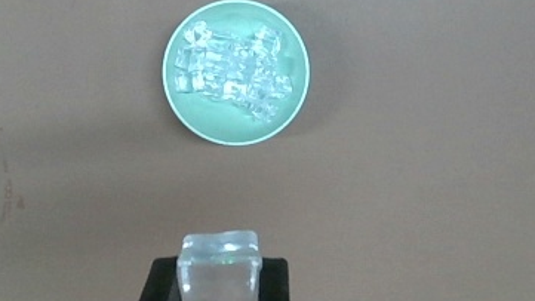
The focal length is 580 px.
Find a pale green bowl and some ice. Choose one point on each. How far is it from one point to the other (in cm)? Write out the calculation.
Pale green bowl: at (218, 122), depth ≈ 55.5 cm
Ice: at (218, 264), depth ≈ 15.2 cm
Gap in the image plane ≈ 2.8 cm
Depth gap = 55.5 - 15.2 = 40.3 cm
Distance = √(gap in the image plane² + depth gap²) = √(2.8² + 40.3²) = 40.4 cm
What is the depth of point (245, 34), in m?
0.566
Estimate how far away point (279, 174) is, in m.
0.591
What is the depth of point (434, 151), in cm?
59.0
